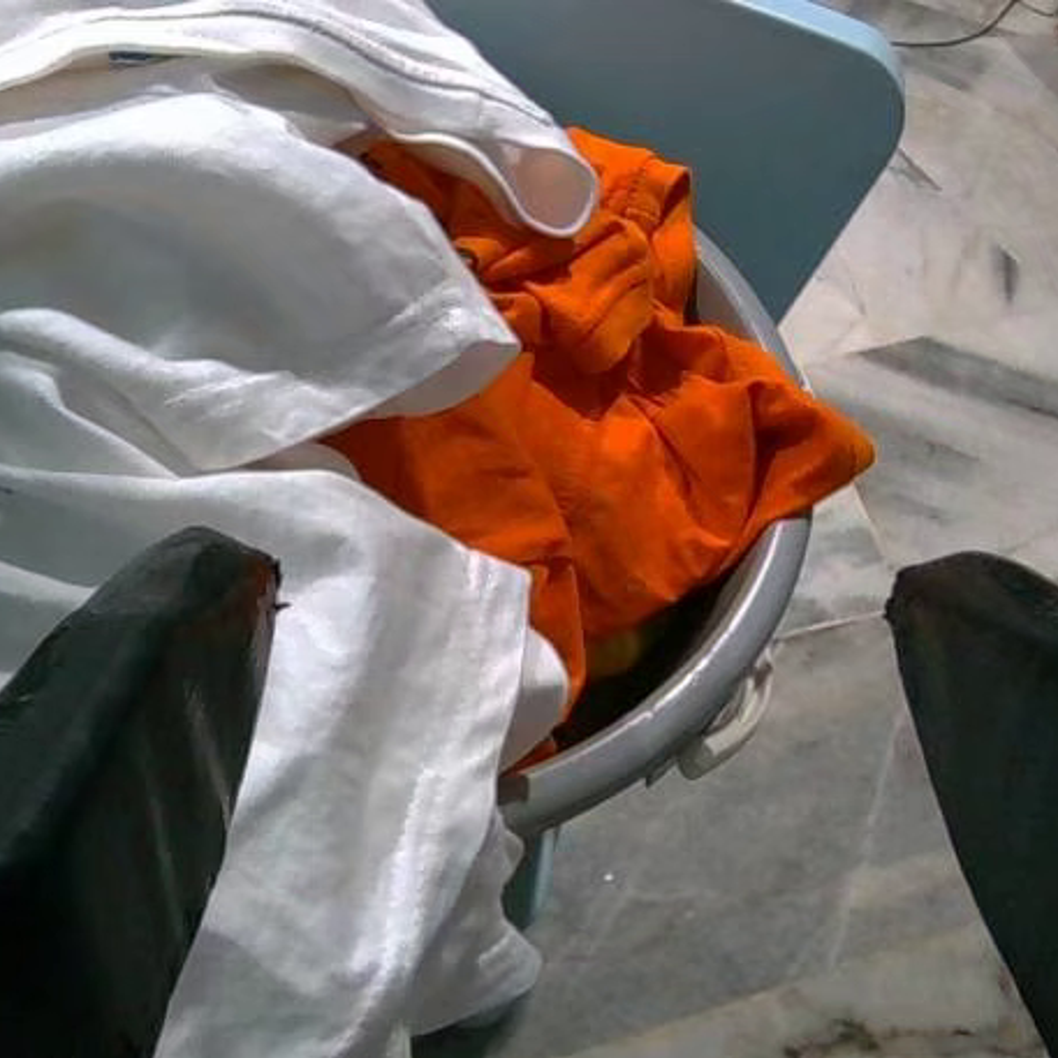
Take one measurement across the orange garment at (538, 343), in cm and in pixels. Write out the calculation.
Physical size ≈ 17.1 cm
Edge pixels: (376, 146), (723, 567)
Size in the image = √((723 - 376)² + (567 - 146)²) = 546 px
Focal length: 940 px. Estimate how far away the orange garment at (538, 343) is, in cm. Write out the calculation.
Depth = focal length · physical size / size in the image = 940 · 17.1 / 546 = 29.4 cm
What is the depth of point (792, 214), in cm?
43.0
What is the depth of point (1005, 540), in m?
1.020
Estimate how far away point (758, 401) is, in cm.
30.7
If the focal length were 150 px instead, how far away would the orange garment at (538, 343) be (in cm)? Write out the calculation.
Depth = focal length · physical size / size in the image = 150 · 17.1 / 546 = 4.7 cm
